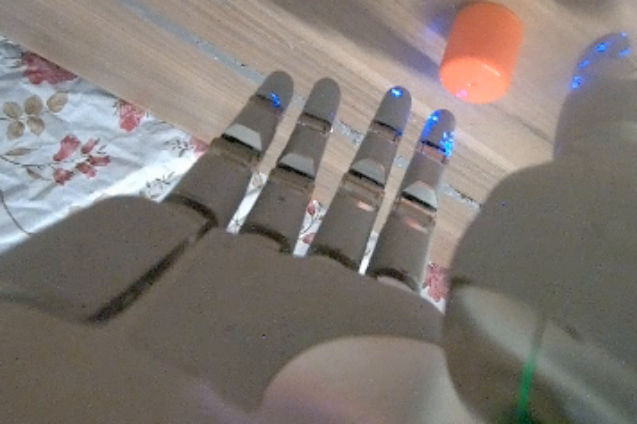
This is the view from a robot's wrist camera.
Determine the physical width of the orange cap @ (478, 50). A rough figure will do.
Probably around 1 inch.
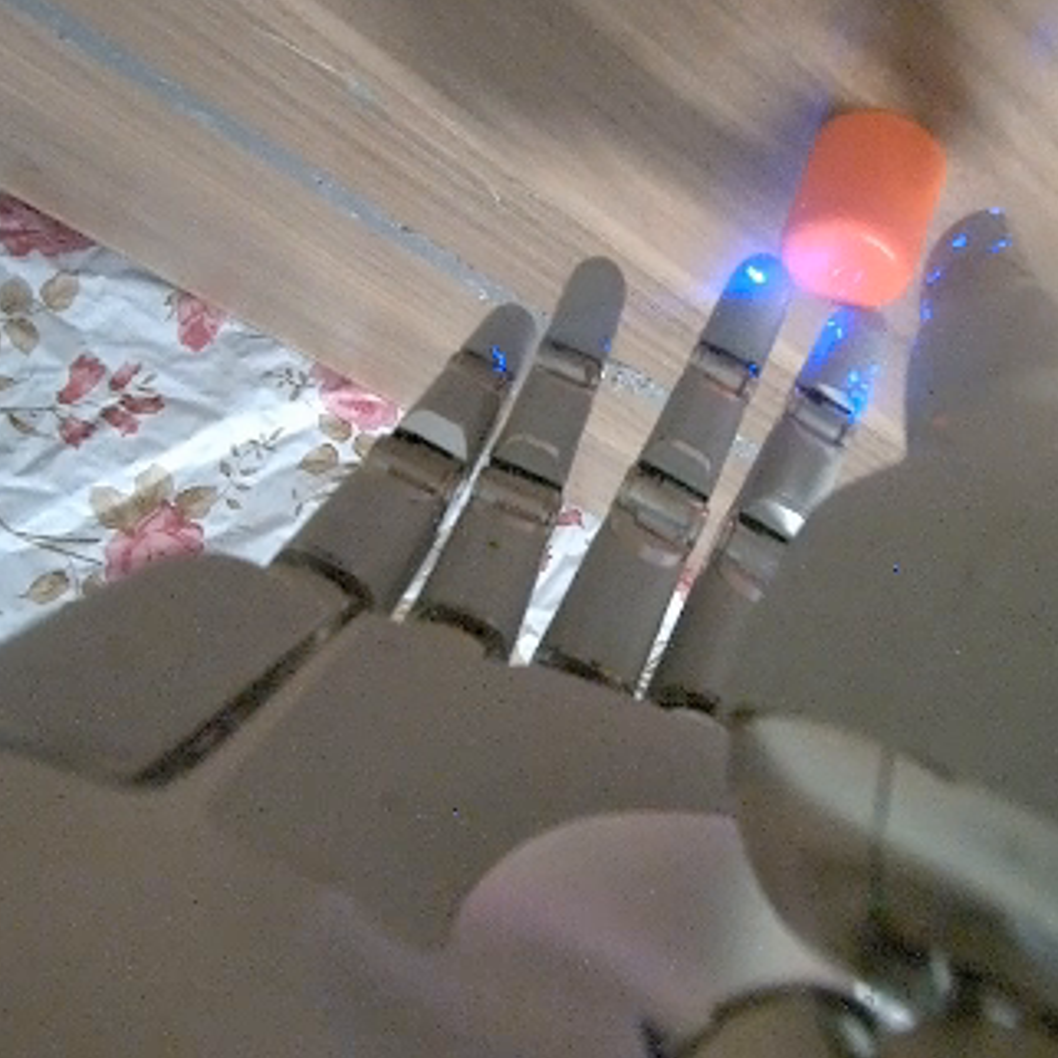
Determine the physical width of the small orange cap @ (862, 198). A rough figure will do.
Probably around 1 inch.
